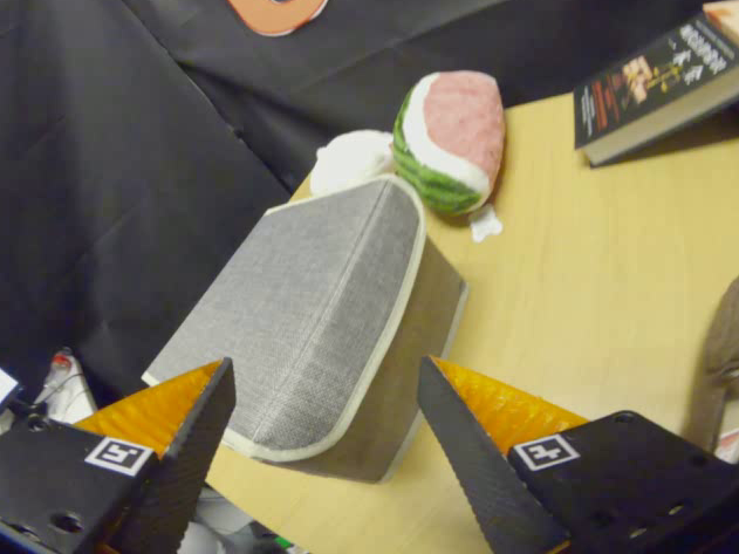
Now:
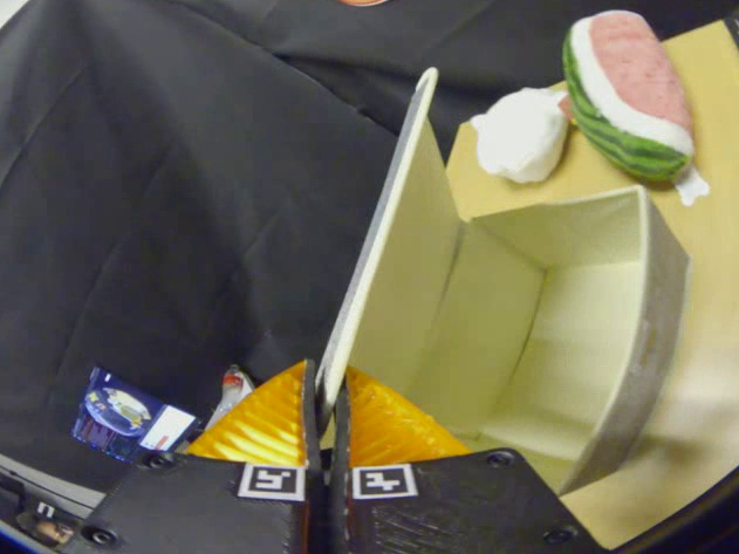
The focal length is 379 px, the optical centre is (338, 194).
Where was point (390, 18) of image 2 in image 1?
[283, 50]
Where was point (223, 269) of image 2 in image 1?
[69, 247]
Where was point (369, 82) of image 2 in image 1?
[249, 106]
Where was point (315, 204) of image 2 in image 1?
[166, 205]
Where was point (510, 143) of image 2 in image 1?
[339, 173]
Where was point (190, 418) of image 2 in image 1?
[12, 385]
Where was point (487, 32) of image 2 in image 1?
[359, 78]
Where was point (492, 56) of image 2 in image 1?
[356, 100]
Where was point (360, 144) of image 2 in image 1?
[226, 162]
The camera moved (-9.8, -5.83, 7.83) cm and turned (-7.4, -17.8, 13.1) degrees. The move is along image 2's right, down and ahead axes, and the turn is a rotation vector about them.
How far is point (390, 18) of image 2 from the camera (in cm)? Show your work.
In image 1: (283, 50)
Lens distortion: too large to triangulate
Depth by eye ≈ 75.9 cm
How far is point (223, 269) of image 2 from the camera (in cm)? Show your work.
In image 1: (69, 247)
Lens distortion: too large to triangulate
Depth by eye ≈ 100.3 cm
